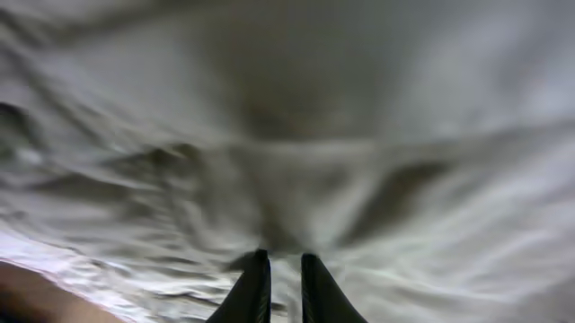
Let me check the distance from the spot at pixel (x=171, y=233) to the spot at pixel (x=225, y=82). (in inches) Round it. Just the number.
3
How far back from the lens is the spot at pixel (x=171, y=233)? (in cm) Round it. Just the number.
10
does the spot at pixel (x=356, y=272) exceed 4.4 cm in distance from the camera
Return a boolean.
true
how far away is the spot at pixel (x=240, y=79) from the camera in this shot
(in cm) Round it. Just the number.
6
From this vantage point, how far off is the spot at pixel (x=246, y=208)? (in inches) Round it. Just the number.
4
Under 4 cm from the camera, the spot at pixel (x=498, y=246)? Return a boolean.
false
